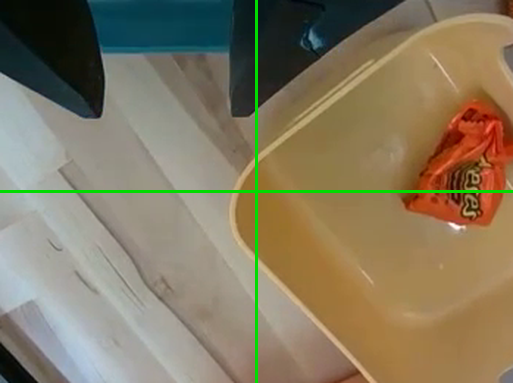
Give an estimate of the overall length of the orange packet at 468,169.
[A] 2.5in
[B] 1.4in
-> A
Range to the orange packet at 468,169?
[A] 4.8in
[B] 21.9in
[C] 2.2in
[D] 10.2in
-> D
